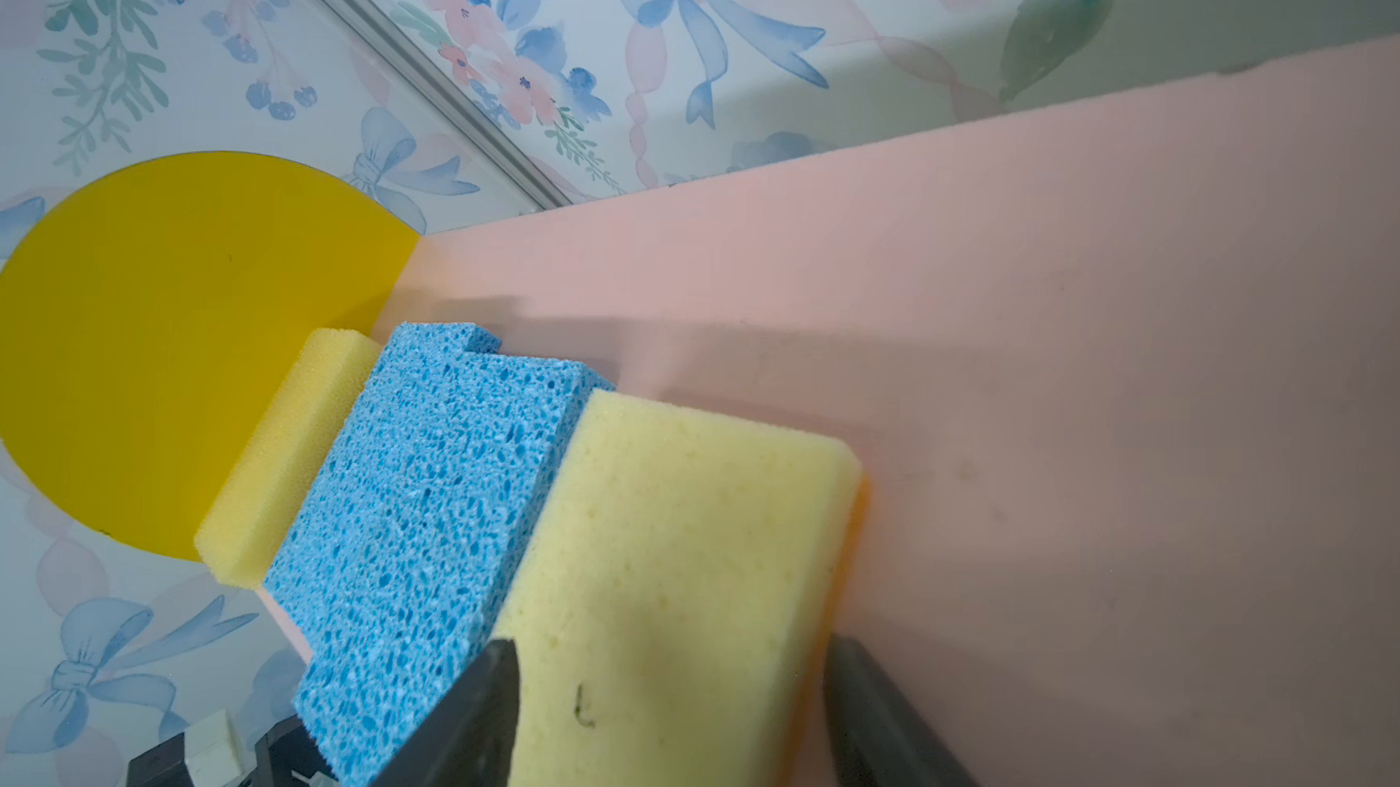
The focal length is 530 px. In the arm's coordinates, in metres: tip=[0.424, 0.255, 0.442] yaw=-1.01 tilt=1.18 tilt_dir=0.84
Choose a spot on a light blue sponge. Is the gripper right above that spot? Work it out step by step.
Light blue sponge: pixel (392, 570)
Going straight down, the gripper lands at: (678, 671)
Offset right in the image ~ -0.110 m
Offset up in the image ~ 0.036 m
Image right, in the arm's axes = (cos(yaw), sin(yaw)) = (cos(-1.01), sin(-1.01)) = (0.532, -0.847)
Image up, in the arm's axes = (-sin(yaw), cos(yaw)) = (0.847, 0.532)
Move = offset right * image right + offset up * image up = -0.110 * (0.532, -0.847) + 0.036 * (0.847, 0.532) = (-0.028, 0.112) m
Target = tip + move = (0.424, 0.255) + (-0.028, 0.112) = (0.396, 0.367) m
Length of the move = sqrt((-0.028)**2 + 0.112**2) = 0.115 m
Lined up (within 0.02 m)? 0.115 >= 0.02, so no
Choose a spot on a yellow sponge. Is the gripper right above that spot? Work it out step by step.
Yellow sponge: pixel (256, 505)
Going straight down, the gripper lands at: (678, 671)
Offset right in the image ~ -0.215 m
Offset up in the image ~ 0.077 m
Image right, in the arm's axes = (cos(yaw), sin(yaw)) = (cos(-1.01), sin(-1.01)) = (0.532, -0.847)
Image up, in the arm's axes = (-sin(yaw), cos(yaw)) = (0.847, 0.532)
Move = offset right * image right + offset up * image up = -0.215 * (0.532, -0.847) + 0.077 * (0.847, 0.532) = (-0.049, 0.223) m
Target = tip + move = (0.424, 0.255) + (-0.049, 0.223) = (0.375, 0.478) m
Length of the move = sqrt((-0.049)**2 + 0.223**2) = 0.228 m
Lined up (within 0.02 m)? 0.228 >= 0.02, so no
